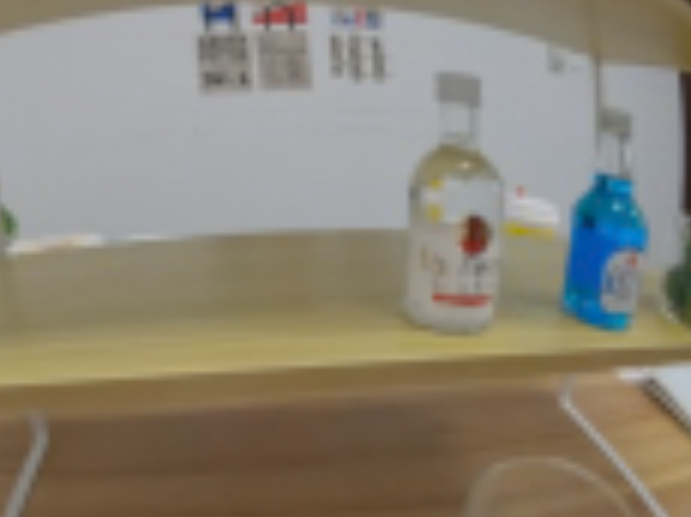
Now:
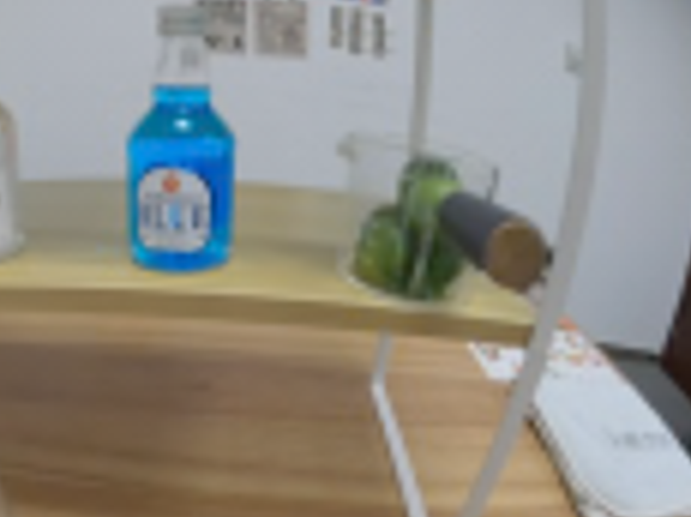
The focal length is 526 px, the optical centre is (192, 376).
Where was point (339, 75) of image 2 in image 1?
[344, 102]
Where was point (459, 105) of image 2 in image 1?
hidden
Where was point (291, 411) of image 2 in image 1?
[523, 436]
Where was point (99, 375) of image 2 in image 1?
[341, 432]
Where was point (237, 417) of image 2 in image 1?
[489, 450]
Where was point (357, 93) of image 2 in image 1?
[364, 118]
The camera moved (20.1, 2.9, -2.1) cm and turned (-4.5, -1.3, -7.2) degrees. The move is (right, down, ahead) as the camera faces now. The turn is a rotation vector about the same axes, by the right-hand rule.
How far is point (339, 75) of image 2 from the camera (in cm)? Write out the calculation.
Same point in image 1: (344, 102)
Lens distortion: too large to triangulate
Estimated depth ~ 162.3 cm
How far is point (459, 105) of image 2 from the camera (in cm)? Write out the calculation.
Same point in image 1: hidden, so can't triangulate
Estimated depth ~ 160.7 cm
